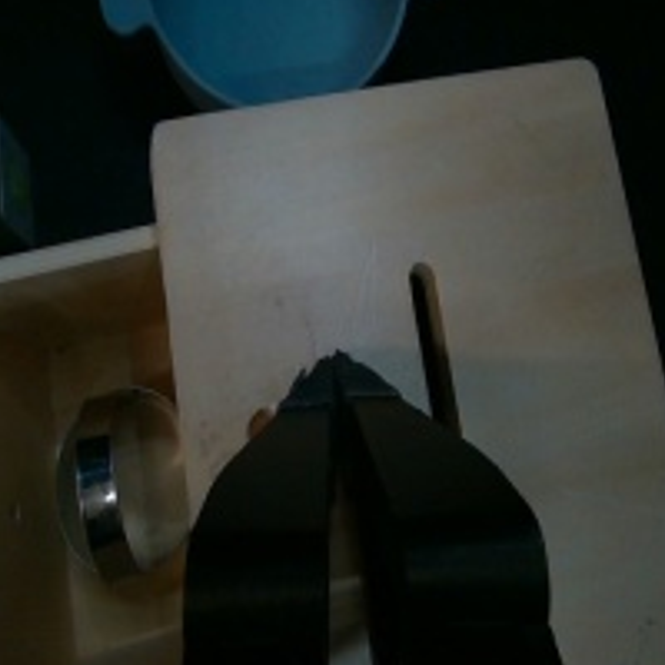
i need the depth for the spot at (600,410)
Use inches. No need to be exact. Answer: Estimated at 6 in.
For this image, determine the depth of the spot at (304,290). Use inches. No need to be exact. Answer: I'd say 6 in.
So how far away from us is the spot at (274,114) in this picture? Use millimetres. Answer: Looks like 148 mm.
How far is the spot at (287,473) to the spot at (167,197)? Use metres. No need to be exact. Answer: 0.08 m or so.
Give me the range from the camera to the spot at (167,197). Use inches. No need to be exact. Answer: The depth is 5 in.
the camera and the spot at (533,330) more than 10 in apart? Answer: nope
